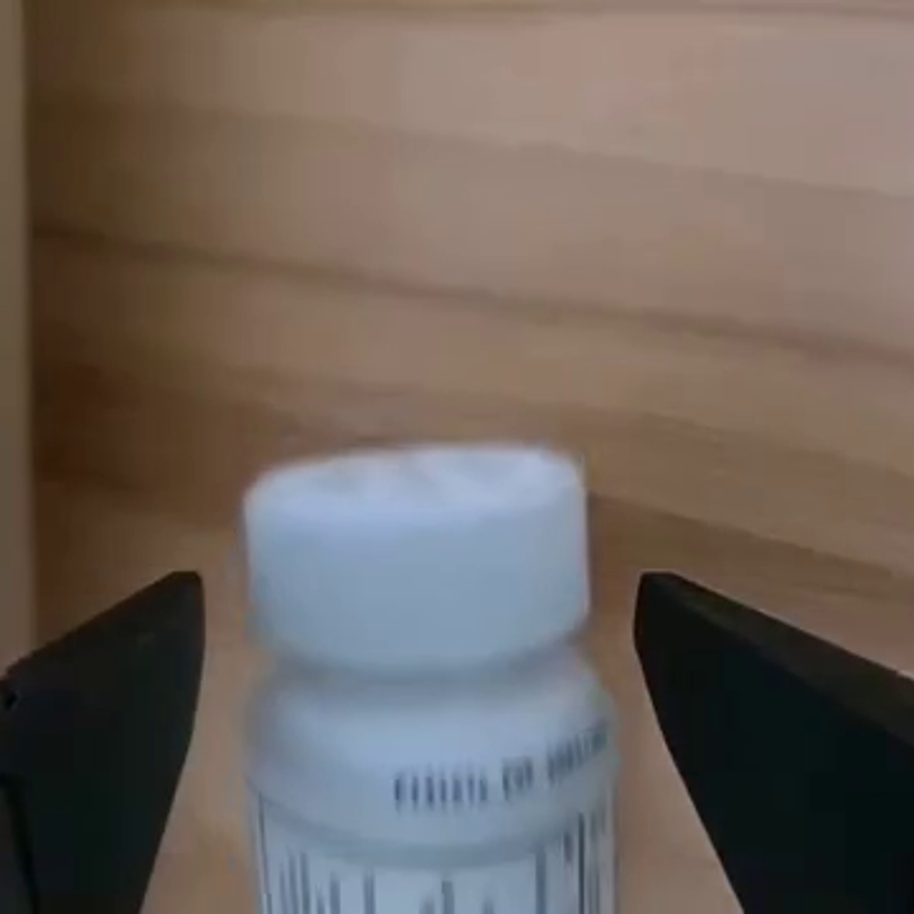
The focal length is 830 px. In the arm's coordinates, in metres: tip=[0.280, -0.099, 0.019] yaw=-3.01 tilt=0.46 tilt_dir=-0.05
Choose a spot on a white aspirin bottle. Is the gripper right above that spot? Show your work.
White aspirin bottle: pixel (435, 745)
Spot straight below the gripper: (431, 605)
Error right in the picture ≈ 0.007 m
Error up in the picture ≈ -0.009 m
Picture right, in the arm's axes = (cos(yaw), sin(yaw)) = (cos(-3.01), sin(-3.01)) = (-0.991, -0.131)
Picture up, in the arm's axes = (-sin(yaw), cos(yaw)) = (0.131, -0.991)
Move = error right * picture right + error up * picture up = 0.007 * (-0.991, -0.131) + (-0.009) * (0.131, -0.991) = (-0.008, 0.008) m
Target = tip + move = (0.280, -0.099) + (-0.008, 0.008) = (0.272, -0.091) m
Distance to move = sqrt((-0.008)^2 + 0.008^2) = 0.011 m
Lined up (within 0.02 m)? 0.011 < 0.02, so yes
